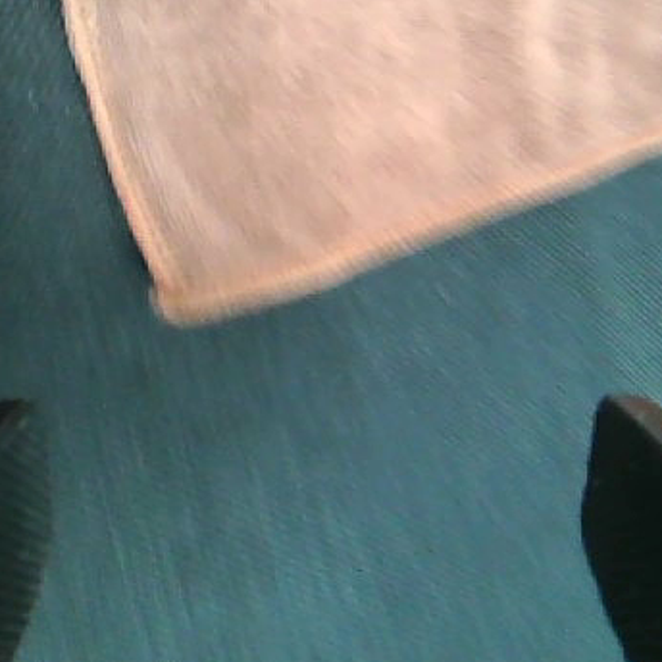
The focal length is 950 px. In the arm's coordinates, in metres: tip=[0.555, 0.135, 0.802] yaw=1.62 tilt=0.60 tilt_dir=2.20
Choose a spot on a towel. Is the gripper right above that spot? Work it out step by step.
Towel: pixel (476, 12)
Spot straight below the gripper: (114, 360)
Offset right in the image ≈ 0.096 m
Offset up in the image ≈ 0.078 m
Image right, in the arm's axes = (cos(yaw), sin(yaw)) = (cos(1.62), sin(1.62)) = (-0.049, 0.999)
Image up, in the arm's axes = (-sin(yaw), cos(yaw)) = (-0.999, -0.049)
Move = offset right · image right + offset up · image up = 0.096 · (-0.049, 0.999) + 0.078 · (-0.999, -0.049) = (-0.083, 0.092) m
New position = tip + move = (0.555, 0.135) + (-0.083, 0.092) = (0.472, 0.227) m
Distance to move = √((-0.083)² + 0.092²) = 0.124 m
Lined up (within 0.02 m)? 0.124 ≥ 0.02, so no
